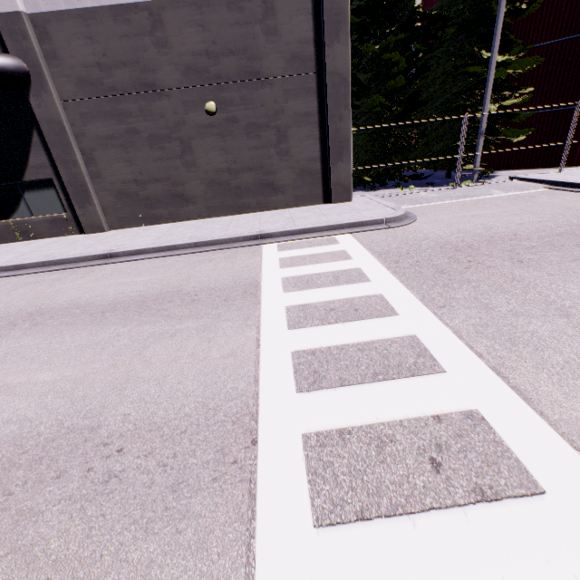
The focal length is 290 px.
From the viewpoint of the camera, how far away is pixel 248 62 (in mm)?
10867

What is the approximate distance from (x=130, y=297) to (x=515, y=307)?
300 inches

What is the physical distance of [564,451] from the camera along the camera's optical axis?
258 centimetres

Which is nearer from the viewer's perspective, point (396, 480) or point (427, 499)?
point (427, 499)

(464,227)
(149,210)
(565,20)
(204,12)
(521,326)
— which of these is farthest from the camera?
(565,20)

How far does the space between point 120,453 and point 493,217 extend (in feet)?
37.2

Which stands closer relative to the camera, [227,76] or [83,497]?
[83,497]

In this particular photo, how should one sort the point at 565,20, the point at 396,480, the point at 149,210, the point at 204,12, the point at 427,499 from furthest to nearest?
the point at 565,20 → the point at 149,210 → the point at 204,12 → the point at 396,480 → the point at 427,499

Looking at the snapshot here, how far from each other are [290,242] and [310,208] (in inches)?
156

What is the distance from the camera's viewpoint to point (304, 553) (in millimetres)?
2135

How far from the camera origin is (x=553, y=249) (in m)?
6.59

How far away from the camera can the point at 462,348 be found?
395 centimetres

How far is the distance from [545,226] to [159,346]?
1023cm

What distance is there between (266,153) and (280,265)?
22.7 feet

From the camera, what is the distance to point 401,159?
1530 centimetres

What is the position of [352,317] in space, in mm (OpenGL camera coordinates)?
(1071, -470, -4930)

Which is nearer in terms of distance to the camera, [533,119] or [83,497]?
[83,497]

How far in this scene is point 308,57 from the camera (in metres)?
10.9

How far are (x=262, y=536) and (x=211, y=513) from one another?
0.48 m

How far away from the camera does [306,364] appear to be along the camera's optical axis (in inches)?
157

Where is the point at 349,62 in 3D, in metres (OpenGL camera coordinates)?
(2.23, 8.57, -10.91)

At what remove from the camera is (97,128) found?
11.4 m

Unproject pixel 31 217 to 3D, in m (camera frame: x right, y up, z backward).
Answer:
(-11.27, 3.14, -12.63)
